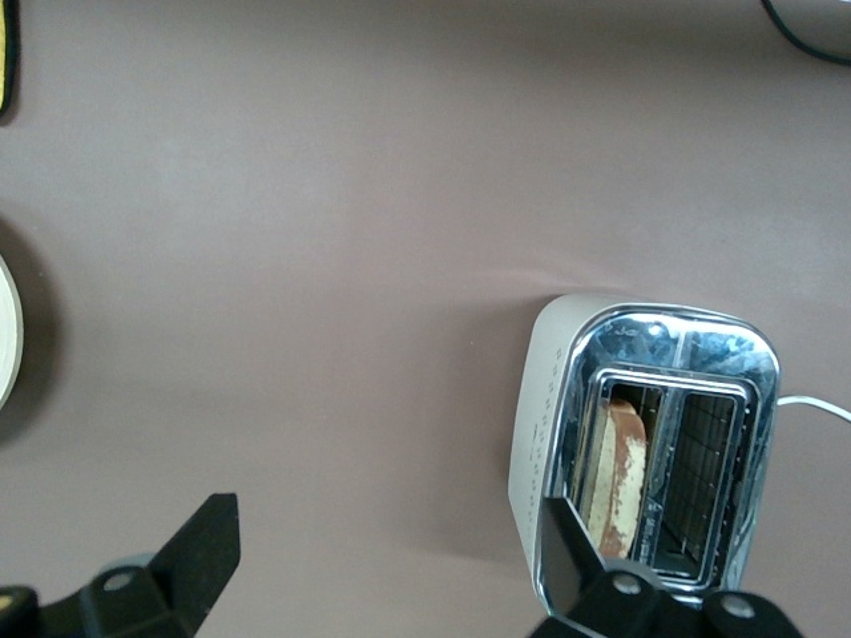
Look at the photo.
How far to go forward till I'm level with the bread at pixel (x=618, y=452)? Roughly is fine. Approximately 17 centimeters.
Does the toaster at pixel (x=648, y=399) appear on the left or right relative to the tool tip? For the toaster at pixel (x=648, y=399), it's right.
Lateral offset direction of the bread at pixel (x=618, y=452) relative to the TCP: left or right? Right.
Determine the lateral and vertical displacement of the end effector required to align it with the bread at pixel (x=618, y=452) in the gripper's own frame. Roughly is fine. The sideways and vertical offset from the gripper's axis to the bread at pixel (x=618, y=452) is 14 centimeters to the right and 5 centimeters down.
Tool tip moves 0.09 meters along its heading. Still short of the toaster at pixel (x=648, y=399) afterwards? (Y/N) Y
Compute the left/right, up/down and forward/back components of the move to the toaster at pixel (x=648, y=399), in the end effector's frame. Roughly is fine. Go 17 centimeters to the right, 2 centimeters down and 20 centimeters forward.
